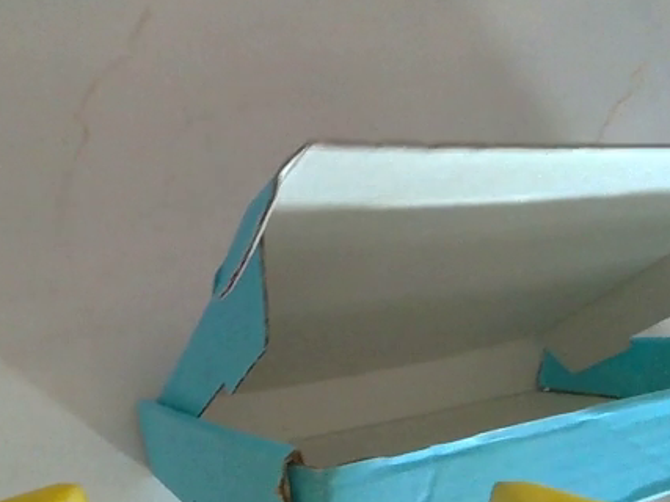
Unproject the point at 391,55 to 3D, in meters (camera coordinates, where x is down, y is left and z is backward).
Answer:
(-0.101, -0.028, -0.330)

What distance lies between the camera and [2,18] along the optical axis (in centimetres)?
24.0

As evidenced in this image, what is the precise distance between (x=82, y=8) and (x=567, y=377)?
277 mm

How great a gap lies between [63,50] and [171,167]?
64 millimetres

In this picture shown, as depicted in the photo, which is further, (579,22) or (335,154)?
(579,22)

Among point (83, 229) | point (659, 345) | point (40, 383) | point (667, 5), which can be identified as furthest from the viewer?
point (667, 5)

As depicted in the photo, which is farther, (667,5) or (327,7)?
(667,5)

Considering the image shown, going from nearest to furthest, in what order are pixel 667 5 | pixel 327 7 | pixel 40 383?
pixel 40 383
pixel 327 7
pixel 667 5

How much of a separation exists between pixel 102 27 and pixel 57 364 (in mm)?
144

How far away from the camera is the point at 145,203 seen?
24.6 centimetres

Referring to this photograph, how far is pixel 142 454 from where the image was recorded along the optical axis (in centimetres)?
21.9

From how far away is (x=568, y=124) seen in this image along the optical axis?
0.379 m

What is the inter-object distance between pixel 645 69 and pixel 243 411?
356 millimetres

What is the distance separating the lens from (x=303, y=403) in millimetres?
254

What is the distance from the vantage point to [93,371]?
21.9 centimetres

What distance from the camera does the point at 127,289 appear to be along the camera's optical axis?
0.233m

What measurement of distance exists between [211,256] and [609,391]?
0.185 m

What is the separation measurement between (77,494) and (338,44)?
0.272m

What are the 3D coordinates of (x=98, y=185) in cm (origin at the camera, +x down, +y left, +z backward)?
(-2.6, 9.4, -23.9)

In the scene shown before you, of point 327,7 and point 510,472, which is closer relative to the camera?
point 510,472

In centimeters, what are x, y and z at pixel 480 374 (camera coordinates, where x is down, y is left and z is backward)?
(5.9, -6.9, -30.1)

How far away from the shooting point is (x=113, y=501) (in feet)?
0.687

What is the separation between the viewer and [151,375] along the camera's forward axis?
0.748ft
